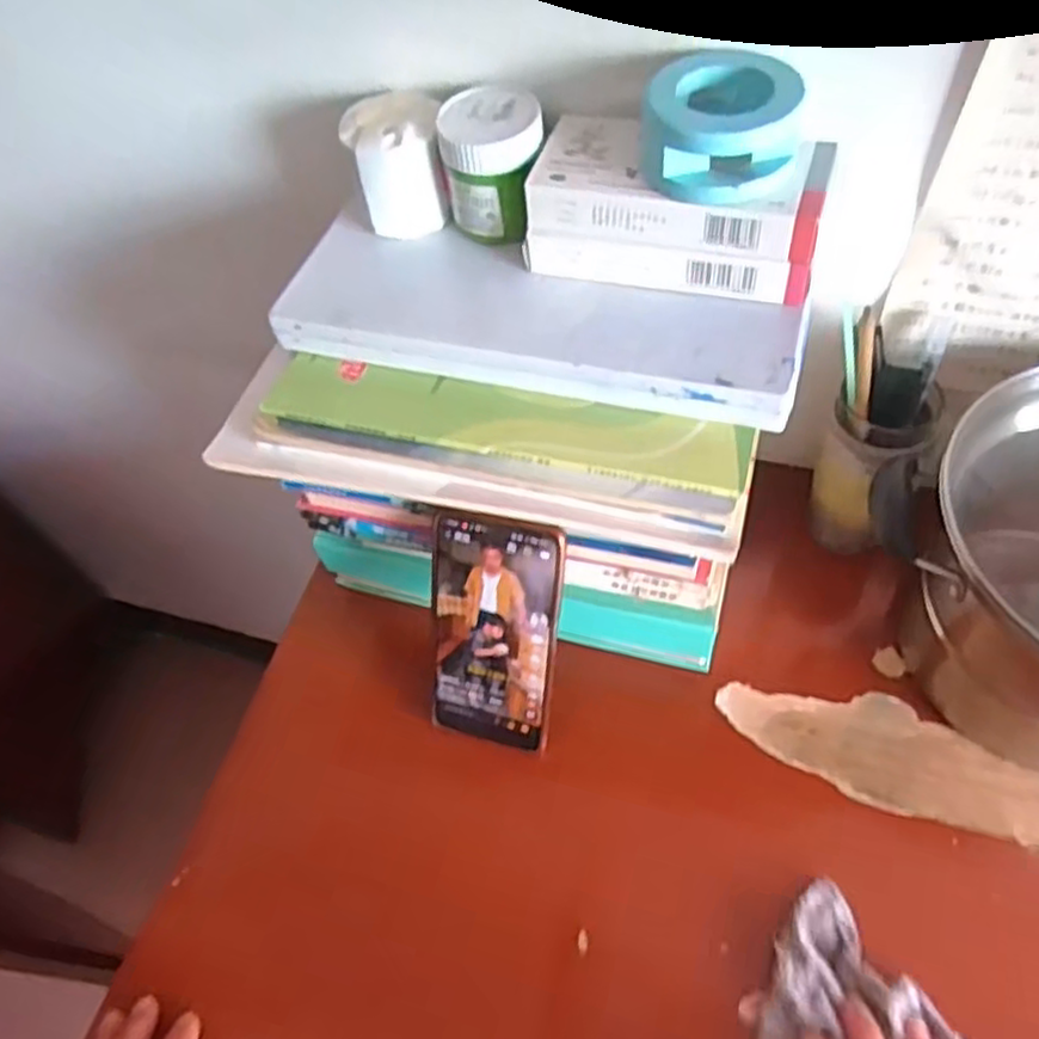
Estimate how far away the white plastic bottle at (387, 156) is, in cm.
47.9
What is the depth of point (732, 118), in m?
0.37
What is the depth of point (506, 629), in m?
0.49
